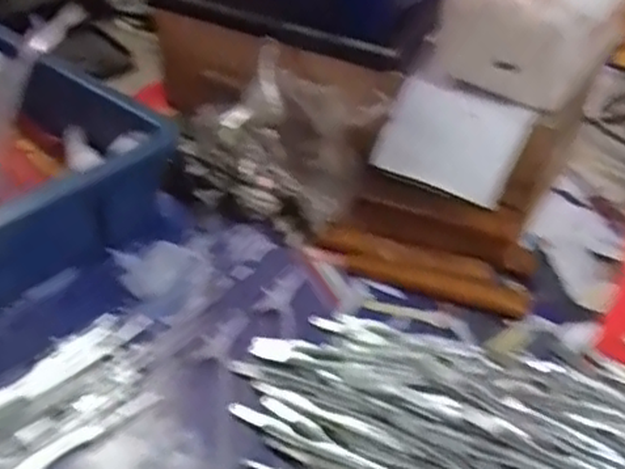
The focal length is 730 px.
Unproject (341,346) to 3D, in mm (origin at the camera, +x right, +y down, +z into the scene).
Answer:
(17, 68, 447)

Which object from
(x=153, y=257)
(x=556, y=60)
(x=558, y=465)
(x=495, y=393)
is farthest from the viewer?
(x=153, y=257)

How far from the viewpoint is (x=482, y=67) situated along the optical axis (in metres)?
0.499

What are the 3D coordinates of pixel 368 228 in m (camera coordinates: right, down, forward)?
(0.040, -0.004, 0.528)

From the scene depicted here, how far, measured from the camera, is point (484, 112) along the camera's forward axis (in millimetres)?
486

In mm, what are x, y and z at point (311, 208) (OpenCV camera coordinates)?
(-1, -19, 532)

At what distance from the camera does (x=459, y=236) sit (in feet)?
1.692

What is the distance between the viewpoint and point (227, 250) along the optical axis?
51.8 cm

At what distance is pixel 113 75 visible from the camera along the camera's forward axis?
0.695 m

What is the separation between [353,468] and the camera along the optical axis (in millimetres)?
376

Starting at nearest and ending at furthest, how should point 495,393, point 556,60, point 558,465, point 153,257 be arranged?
1. point 558,465
2. point 495,393
3. point 556,60
4. point 153,257

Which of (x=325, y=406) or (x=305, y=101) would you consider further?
(x=305, y=101)

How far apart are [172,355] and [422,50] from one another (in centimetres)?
27.4

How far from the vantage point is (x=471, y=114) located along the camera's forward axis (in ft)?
1.594

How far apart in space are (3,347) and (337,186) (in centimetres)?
24.6

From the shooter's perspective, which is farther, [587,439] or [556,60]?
[556,60]

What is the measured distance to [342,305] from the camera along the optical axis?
47.9 cm

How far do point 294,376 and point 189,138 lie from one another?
208 millimetres

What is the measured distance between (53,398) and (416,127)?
283mm

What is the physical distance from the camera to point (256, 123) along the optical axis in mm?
537

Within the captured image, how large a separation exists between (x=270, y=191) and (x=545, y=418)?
0.249 m

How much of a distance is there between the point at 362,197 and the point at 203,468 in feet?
0.737
